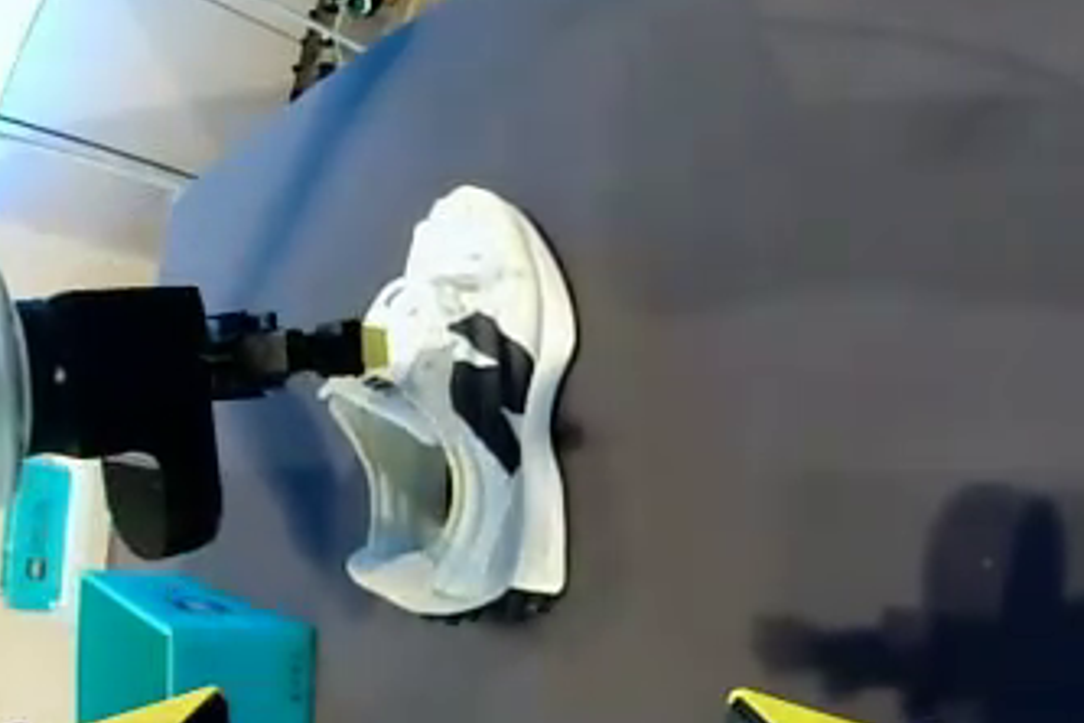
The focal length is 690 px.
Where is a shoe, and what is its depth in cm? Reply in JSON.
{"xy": [444, 428], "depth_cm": 37.3}
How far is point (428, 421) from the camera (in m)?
0.37
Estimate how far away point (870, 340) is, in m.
0.30
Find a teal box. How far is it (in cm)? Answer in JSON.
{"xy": [249, 646], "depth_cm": 54.6}
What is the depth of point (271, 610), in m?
0.65
